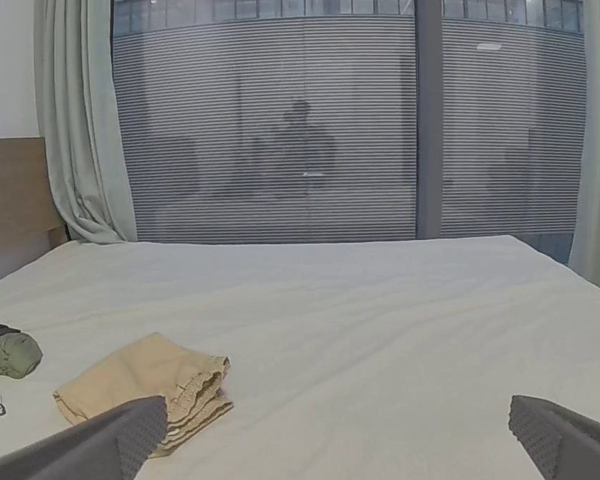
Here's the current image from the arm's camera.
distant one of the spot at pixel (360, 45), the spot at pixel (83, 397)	The spot at pixel (360, 45).
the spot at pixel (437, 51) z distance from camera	4.3 feet.
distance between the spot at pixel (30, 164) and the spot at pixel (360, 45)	4.8 feet.
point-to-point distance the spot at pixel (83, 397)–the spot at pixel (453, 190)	4.7 feet.
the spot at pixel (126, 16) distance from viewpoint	4.7 feet.
